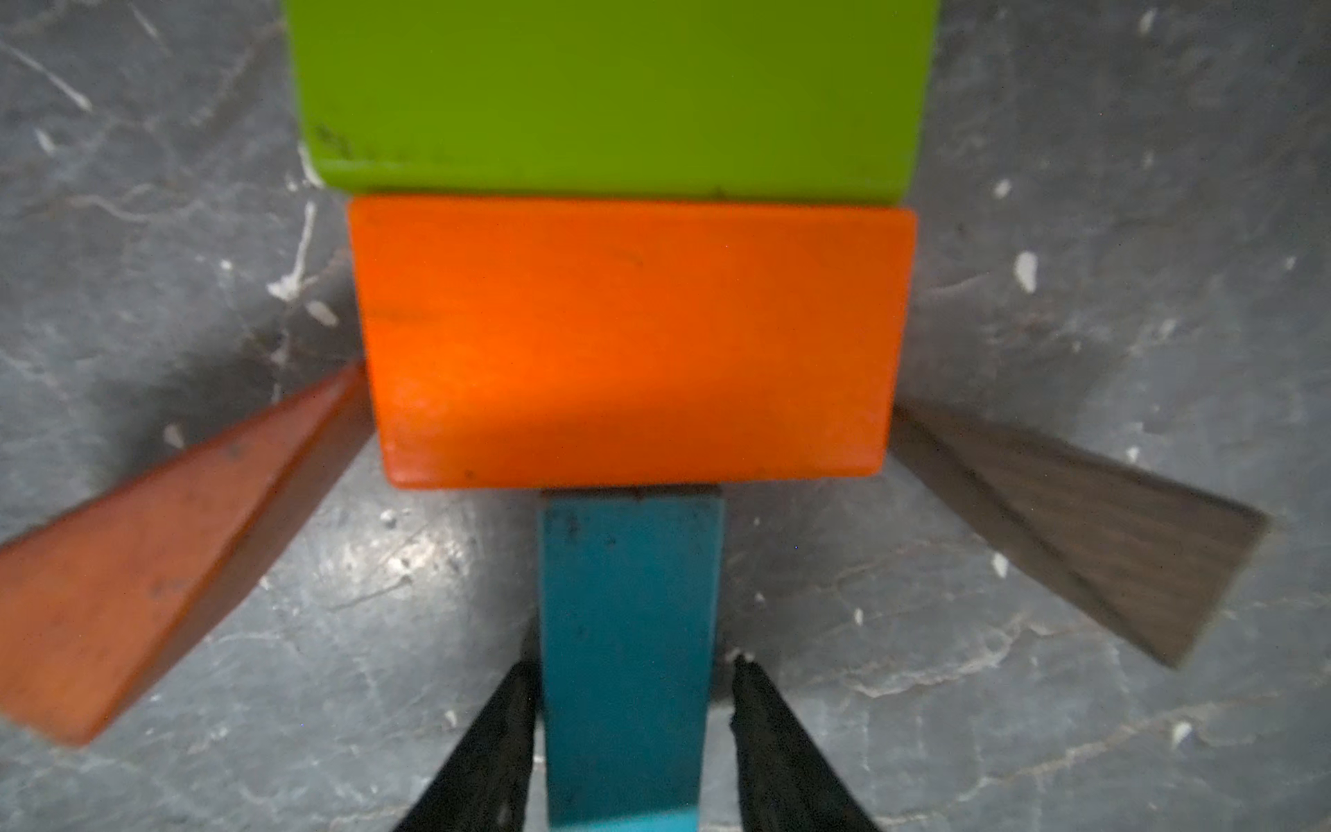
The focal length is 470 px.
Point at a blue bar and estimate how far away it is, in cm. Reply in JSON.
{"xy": [627, 613], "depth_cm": 7.4}
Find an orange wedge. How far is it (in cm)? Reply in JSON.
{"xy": [145, 576], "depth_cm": 5.4}
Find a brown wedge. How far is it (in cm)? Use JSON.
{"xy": [1094, 526], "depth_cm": 6.4}
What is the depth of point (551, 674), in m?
0.08
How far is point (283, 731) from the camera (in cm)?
9.2
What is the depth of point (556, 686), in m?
0.08
